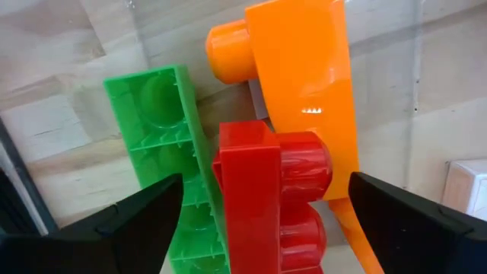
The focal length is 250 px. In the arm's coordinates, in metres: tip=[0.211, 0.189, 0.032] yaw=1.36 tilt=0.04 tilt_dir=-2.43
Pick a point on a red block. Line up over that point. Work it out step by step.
Red block: pixel (272, 167)
Going straight down, the gripper lands at: (268, 182)
Gap right in the image ≈ 0.000 m
Gap up in the image ≈ 0.020 m
Image right, in the arm's axes = (cos(yaw), sin(yaw)) = (cos(1.36), sin(1.36)) = (0.209, 0.978)
Image up, in the arm's axes = (-sin(yaw), cos(yaw)) = (-0.978, 0.209)
Move = gap right * image right + gap up * image up = 0.000 * (0.209, 0.978) + 0.020 * (-0.978, 0.209) = (-0.020, 0.004) m
New position = tip + move = (0.211, 0.189) + (-0.020, 0.004) = (0.191, 0.193) m
Distance to move = sqrt((-0.020)^2 + 0.004^2) = 0.02040 m
Lined up before moving (within 0.02 m)? 0.02040 >= 0.02, so no
